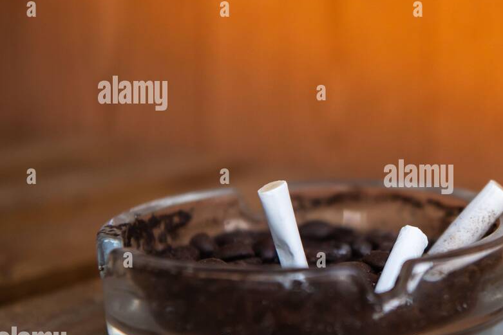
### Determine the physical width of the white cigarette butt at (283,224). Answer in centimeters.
0.7 centimetres

